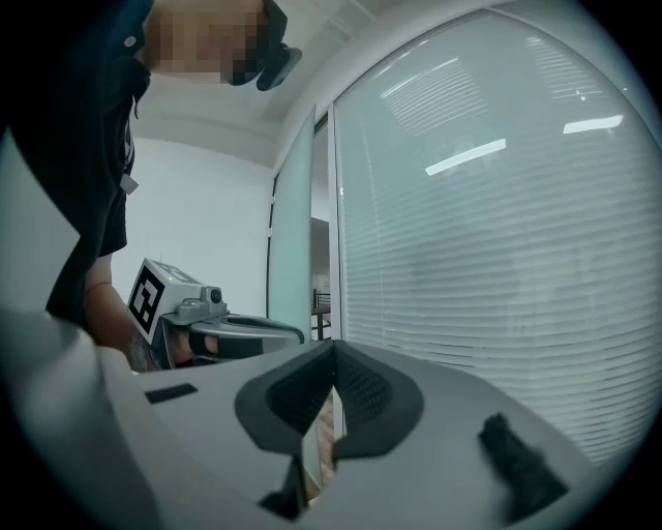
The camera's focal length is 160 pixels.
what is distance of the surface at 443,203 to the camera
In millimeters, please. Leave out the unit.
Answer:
339
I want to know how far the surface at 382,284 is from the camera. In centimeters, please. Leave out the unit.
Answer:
47.2
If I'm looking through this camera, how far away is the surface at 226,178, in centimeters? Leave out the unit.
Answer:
125.6
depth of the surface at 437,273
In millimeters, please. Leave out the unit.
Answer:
347
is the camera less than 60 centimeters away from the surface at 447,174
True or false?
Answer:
true
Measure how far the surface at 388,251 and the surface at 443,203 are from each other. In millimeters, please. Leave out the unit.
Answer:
206
